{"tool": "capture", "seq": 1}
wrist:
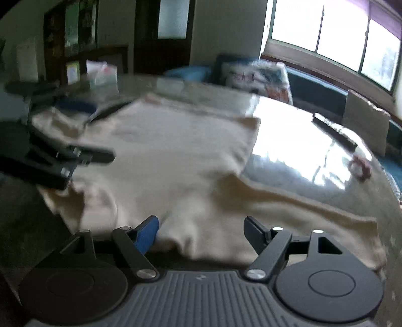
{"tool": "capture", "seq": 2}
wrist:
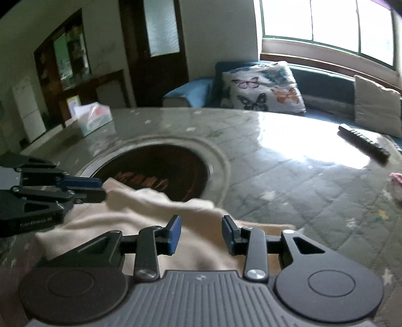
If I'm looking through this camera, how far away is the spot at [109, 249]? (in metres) 0.07 m.
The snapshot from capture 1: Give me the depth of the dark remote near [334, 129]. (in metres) 0.41 m.
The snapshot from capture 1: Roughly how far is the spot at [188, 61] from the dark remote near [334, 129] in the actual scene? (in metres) 1.97 m.
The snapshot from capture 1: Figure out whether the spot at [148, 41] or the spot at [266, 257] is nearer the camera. The spot at [266, 257].
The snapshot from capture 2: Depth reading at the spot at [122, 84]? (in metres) 2.22 m.
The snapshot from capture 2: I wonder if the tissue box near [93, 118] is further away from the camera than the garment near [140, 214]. Yes.
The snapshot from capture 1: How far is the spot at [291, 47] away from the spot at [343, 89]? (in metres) 0.85 m.
